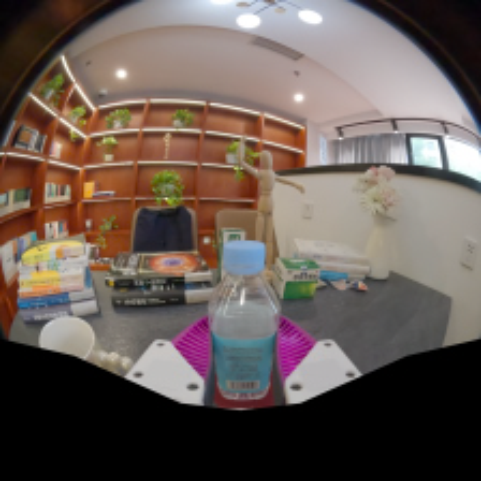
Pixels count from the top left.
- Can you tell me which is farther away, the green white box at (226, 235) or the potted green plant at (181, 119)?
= potted green plant
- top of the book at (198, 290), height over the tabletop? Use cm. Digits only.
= 2.6
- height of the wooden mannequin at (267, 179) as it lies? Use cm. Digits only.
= 30.3
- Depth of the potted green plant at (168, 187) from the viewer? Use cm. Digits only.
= 201.7
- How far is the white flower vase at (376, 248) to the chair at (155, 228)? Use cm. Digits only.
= 99.2
